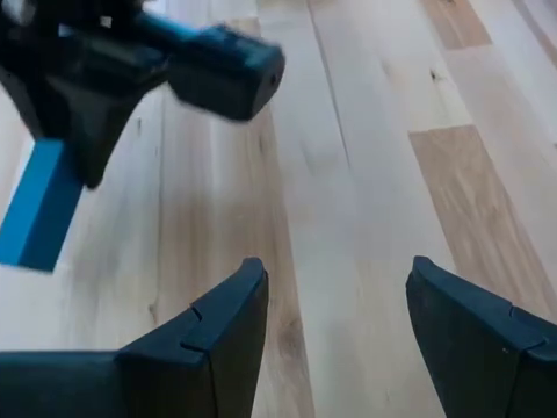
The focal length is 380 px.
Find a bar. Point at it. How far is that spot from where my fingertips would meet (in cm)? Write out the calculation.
Where the fingertips would meet: pixel (336, 278), depth ≈ 11.0 cm
Bar: pixel (37, 218), depth ≈ 16.9 cm
Ahead = object depth - fingertip depth = 16.9 - 11.0 = 5.9 cm
Right of the fingertips ≈ -13.0 cm
Down from the fingertips ≈ -1.6 cm
Distance = sqrt(ahead^2 + right^2 + down^2) = sqrt(5.9^2 + (-13.0)^2 + (-1.6)^2) = 14.4 cm
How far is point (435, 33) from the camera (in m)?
0.298
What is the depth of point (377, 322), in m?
0.191
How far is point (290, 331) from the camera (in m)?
0.191
